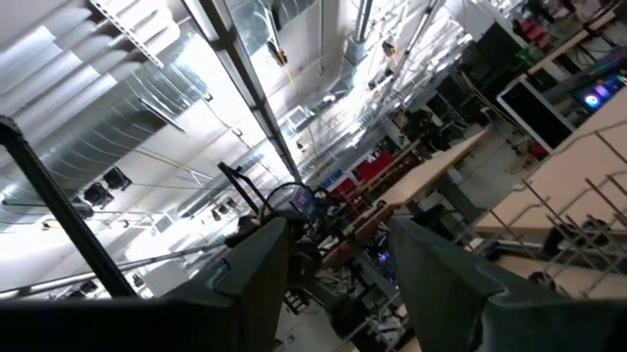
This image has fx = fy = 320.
Input: Quick one: depth of pixel (41, 148), in centimetres?
Output: About 234 centimetres.
Input: Not the pixel distance, the real one: how far is pixel (41, 148) from pixel (382, 238), in centimetres?
Output: About 279 centimetres.
Input: Is pixel (62, 175) nearer the camera than pixel (608, 117), or is it the reverse?
Output: Pixel (608, 117).
Input: Now determine: pixel (330, 159) or pixel (342, 240), which is farther from the camera?
Output: Pixel (330, 159).
Input: Give me the range from the camera to pixel (382, 238). I need it in centimetres.
Output: About 285 centimetres.
Input: Calculate the distance from pixel (22, 185) to pixel (62, 175). I need it in centimetres.
Output: About 26 centimetres.
Input: Range to pixel (22, 185), in centimetres?
Output: About 245 centimetres.
